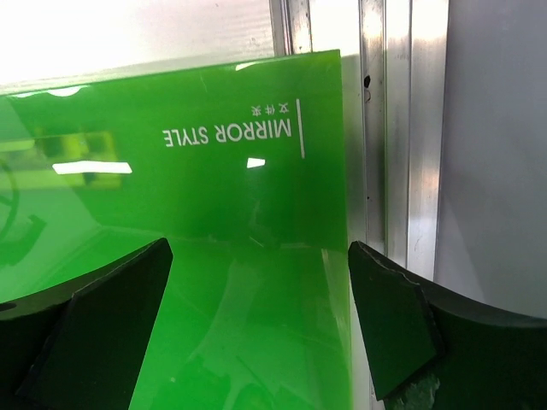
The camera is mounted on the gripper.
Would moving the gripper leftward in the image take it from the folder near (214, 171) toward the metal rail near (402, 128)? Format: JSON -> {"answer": "no"}
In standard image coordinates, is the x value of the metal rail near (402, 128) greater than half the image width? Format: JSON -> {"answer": "yes"}
